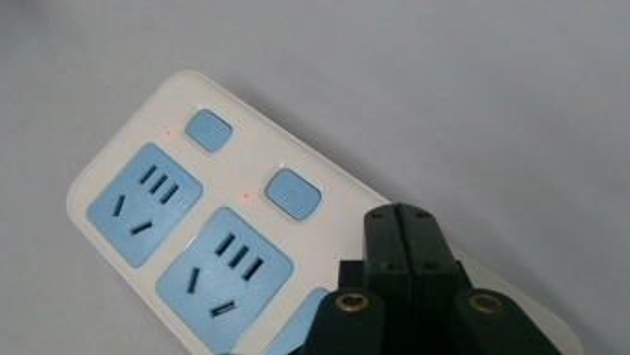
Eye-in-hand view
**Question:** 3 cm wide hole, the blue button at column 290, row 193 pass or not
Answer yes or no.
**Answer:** yes

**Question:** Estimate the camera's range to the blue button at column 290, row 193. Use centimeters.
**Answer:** 12.5 cm

